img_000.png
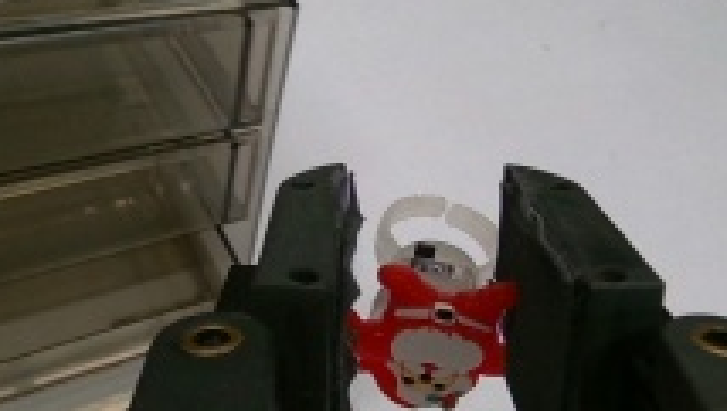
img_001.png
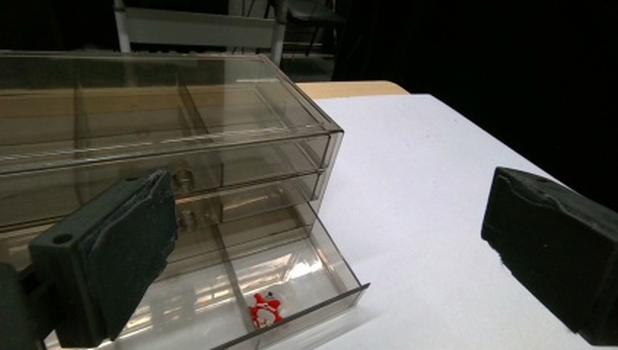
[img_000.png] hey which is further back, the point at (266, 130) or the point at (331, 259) The point at (266, 130).
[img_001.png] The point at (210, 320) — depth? 200 mm.
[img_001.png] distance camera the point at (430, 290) 254 mm.
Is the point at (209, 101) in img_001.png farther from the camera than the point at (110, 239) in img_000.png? Yep.
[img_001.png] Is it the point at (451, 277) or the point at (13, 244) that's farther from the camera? The point at (451, 277).
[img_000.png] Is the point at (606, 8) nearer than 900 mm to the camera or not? Yep.
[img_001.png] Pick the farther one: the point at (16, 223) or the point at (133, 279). The point at (16, 223).
